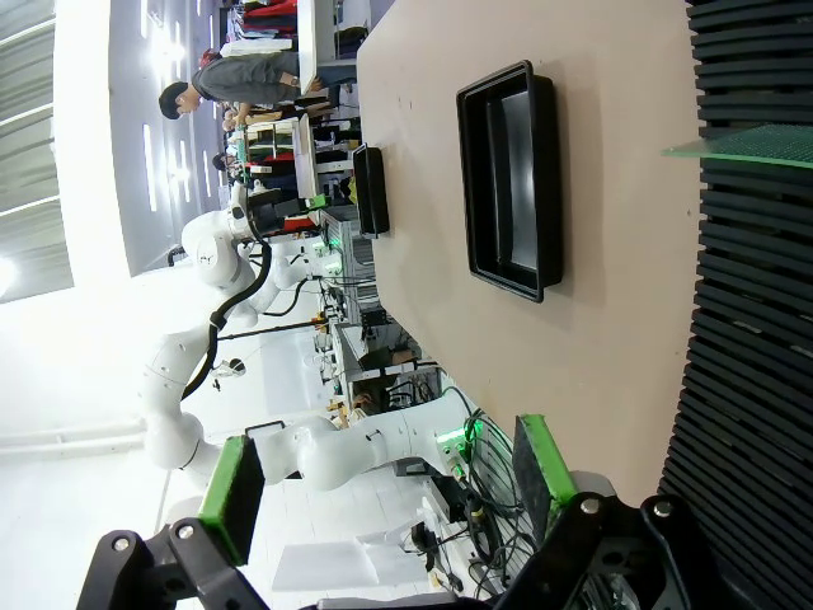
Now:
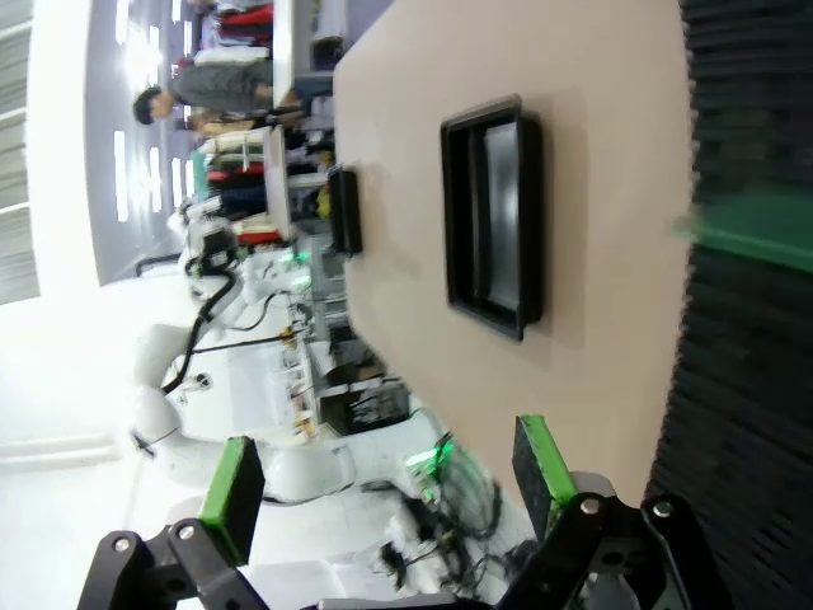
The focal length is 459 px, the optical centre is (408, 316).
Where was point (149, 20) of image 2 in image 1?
[172, 15]
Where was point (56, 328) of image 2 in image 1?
[89, 319]
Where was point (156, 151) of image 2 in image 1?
[185, 144]
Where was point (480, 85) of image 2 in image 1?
[496, 55]
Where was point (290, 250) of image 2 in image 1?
[321, 237]
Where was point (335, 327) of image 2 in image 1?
[368, 312]
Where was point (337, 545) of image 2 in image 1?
[368, 525]
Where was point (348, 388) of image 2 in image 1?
[382, 372]
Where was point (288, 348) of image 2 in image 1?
[321, 333]
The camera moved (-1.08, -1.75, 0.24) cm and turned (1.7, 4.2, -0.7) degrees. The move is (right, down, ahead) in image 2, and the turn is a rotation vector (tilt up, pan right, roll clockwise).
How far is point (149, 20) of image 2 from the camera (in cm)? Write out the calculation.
Same point in image 1: (172, 15)
Lens distortion: too large to triangulate
Depth by eye ≈ 476.7 cm
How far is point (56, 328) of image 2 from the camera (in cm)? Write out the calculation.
Same point in image 1: (89, 319)
Lens distortion: too large to triangulate
Depth by eye ≈ 340.8 cm
